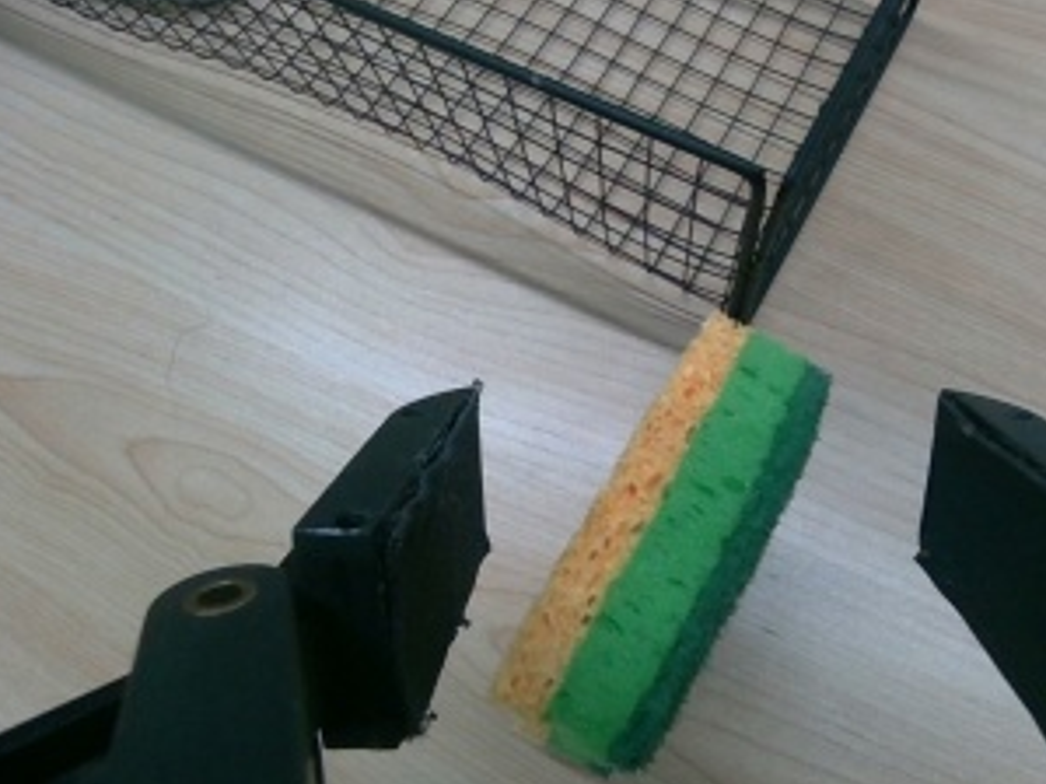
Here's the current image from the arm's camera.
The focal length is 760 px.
Taking depth into account, the sponge at (659,561) and the basket at (662,92) are 202 mm apart.
From the image, the width of the sponge at (659,561) is estimated at 27 mm.
End to end, the sponge at (659,561) spans about 76 mm.
In this photo, of the basket at (662,92) and the sponge at (659,561), the more distant one is the basket.
